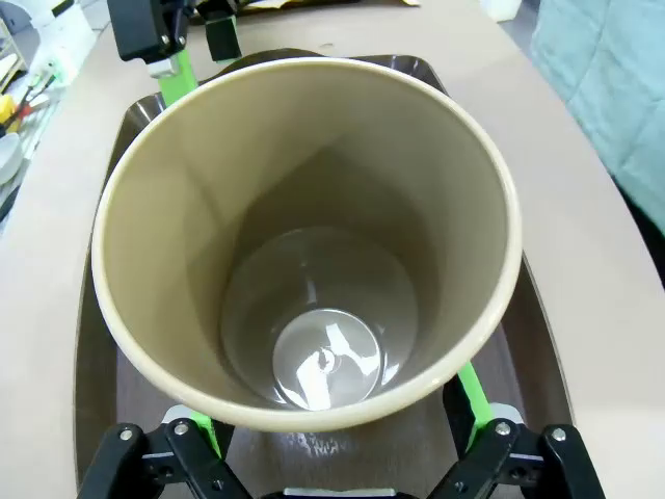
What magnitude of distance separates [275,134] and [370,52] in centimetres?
29.8

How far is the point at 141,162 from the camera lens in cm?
9.2

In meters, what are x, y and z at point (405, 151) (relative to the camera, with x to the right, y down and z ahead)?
(0.022, -0.034, 0.117)

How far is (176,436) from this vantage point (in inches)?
3.41

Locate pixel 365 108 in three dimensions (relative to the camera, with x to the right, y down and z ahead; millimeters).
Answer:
(9, -47, 112)

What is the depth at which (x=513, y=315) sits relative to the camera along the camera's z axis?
21.1cm

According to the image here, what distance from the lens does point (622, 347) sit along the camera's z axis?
0.205 m

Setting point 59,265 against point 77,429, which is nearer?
point 77,429

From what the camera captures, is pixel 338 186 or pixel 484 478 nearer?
pixel 484 478

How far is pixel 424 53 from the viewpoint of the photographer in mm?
356

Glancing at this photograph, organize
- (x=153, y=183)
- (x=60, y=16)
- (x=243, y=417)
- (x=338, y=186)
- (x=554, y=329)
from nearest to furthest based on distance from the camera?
(x=243, y=417) < (x=153, y=183) < (x=338, y=186) < (x=554, y=329) < (x=60, y=16)

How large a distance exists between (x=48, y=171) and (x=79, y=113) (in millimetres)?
88

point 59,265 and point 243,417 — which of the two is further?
point 59,265

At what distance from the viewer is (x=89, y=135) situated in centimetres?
32.4

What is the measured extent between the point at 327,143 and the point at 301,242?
5.7cm

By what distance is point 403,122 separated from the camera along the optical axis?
10.9 cm

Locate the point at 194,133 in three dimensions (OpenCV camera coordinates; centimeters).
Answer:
(-4.4, -3.8, 10.5)

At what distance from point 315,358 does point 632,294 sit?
239mm

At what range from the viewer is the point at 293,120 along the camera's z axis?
11.9 centimetres

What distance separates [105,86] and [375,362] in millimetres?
445

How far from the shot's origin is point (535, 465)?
8.1 cm

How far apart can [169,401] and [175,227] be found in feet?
0.454

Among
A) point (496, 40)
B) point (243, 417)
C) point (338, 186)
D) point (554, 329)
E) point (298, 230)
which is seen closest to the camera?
point (243, 417)
